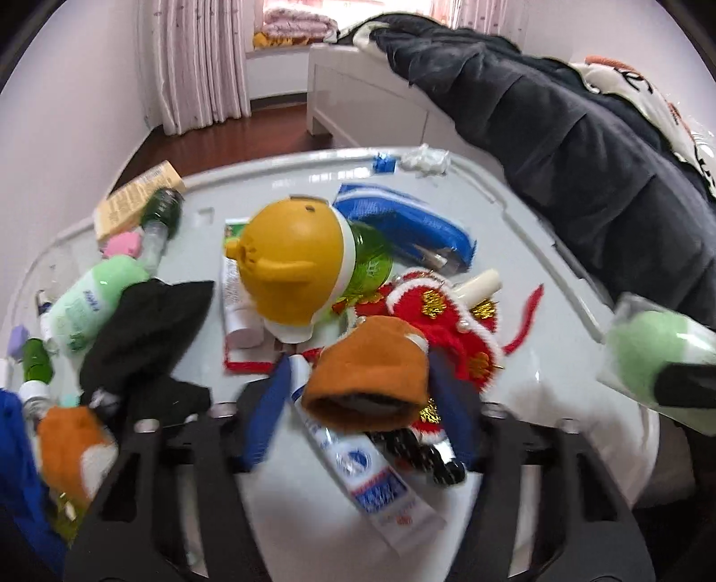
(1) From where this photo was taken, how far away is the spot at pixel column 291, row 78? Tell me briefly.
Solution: The spot at pixel column 291, row 78 appears at a camera distance of 139.1 centimetres.
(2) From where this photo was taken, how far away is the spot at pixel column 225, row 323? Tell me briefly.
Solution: The spot at pixel column 225, row 323 appears at a camera distance of 15.9 centimetres.
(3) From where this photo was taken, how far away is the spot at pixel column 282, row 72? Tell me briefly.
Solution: The spot at pixel column 282, row 72 appears at a camera distance of 132.8 centimetres.
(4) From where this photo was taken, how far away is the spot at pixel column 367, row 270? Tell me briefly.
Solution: The spot at pixel column 367, row 270 appears at a camera distance of 15.1 centimetres.
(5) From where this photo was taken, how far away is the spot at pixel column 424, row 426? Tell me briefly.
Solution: The spot at pixel column 424, row 426 appears at a camera distance of 12.6 centimetres.
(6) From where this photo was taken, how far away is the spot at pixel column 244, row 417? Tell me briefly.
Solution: The spot at pixel column 244, row 417 appears at a camera distance of 7.1 centimetres.
